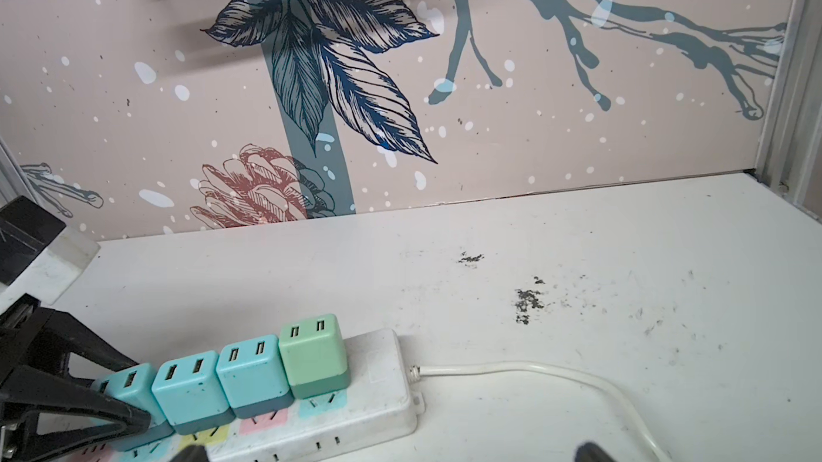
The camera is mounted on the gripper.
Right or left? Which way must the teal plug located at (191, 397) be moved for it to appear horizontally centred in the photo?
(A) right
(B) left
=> (A) right
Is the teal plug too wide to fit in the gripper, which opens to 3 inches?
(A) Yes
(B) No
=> (B) No
